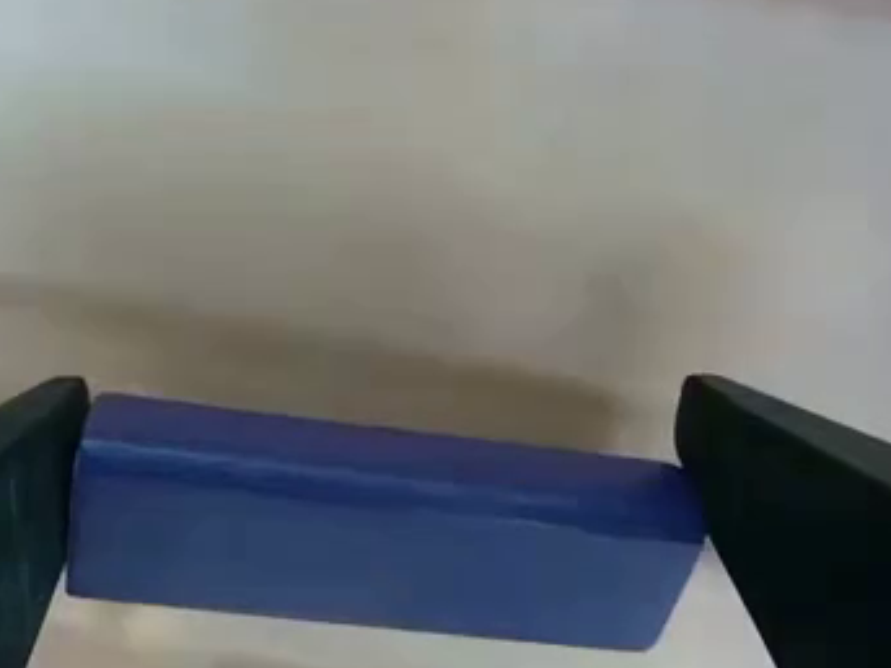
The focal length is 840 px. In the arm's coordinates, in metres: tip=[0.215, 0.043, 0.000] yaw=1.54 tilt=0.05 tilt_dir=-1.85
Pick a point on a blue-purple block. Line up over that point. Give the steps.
Blue-purple block: at (382, 526)
Where the gripper would land: (406, 421)
Gap right in the image ≈ -0.003 m
Gap up in the image ≈ -0.006 m
Image right, in the arm's axes = (cos(yaw), sin(yaw)) = (cos(1.54), sin(1.54)) = (0.031, 1.000)
Image up, in the arm's axes = (-sin(yaw), cos(yaw)) = (-1.000, 0.031)
Move = gap right × image right + gap up × image up = -0.003 × (0.031, 1.000) + (-0.006) × (-1.000, 0.031) = (0.006, -0.003) m
Goal = tip + move = (0.215, 0.043) + (0.006, -0.003) = (0.221, 0.040) m
Length of the move = √(0.006² + (-0.003)²) = 0.007 m
Already lined up (within 0.02 m)? 0.007 < 0.02, so yes
